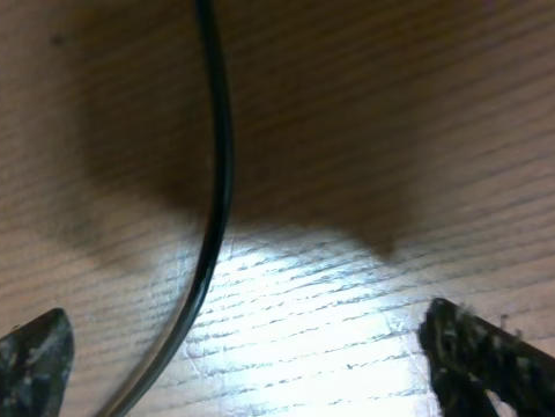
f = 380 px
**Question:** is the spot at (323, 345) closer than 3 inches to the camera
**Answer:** Nope.

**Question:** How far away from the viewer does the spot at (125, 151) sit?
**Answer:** Approximately 109 millimeters.

